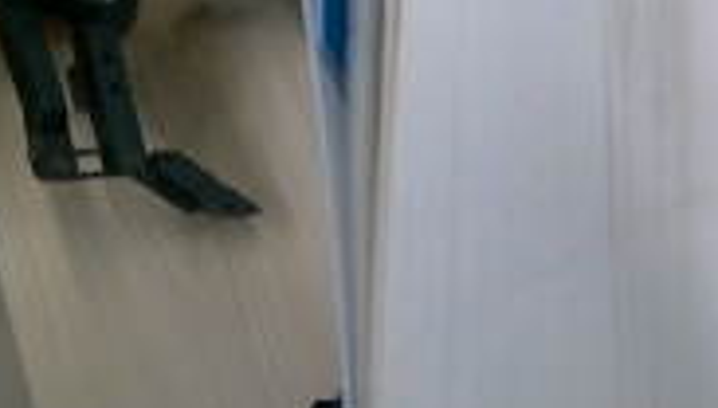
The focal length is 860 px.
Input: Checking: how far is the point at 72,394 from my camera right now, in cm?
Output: Around 32.5 centimetres.
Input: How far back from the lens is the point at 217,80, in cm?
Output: Looks like 37.0 centimetres.
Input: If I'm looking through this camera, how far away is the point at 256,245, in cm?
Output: Its depth is about 33.6 centimetres.
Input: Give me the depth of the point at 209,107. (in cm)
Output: About 36.5 centimetres.
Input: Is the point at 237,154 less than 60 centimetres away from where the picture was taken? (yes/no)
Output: yes
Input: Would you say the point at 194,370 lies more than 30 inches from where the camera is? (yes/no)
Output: no
